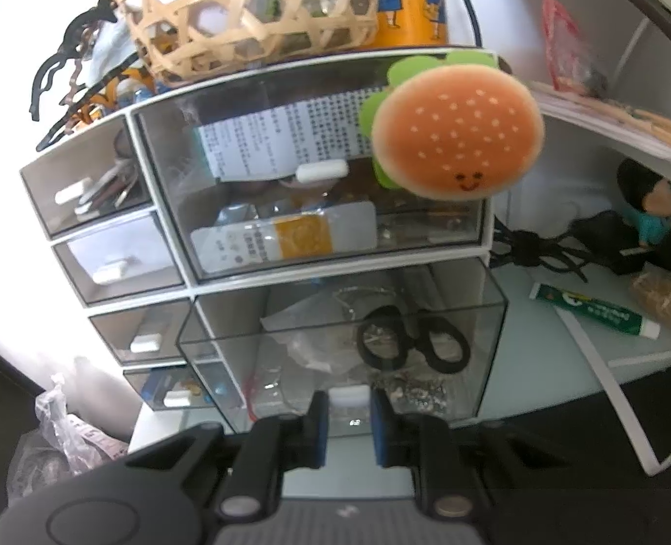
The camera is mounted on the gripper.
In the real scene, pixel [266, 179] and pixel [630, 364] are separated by 259mm, point to point.
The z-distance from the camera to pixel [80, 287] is 163mm.
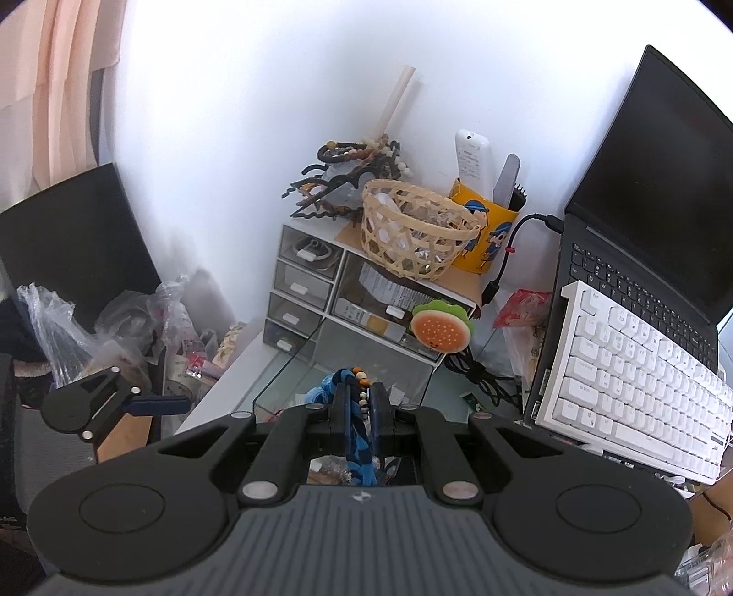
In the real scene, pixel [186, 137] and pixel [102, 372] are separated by 472mm, point to point.
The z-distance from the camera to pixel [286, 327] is 429mm.
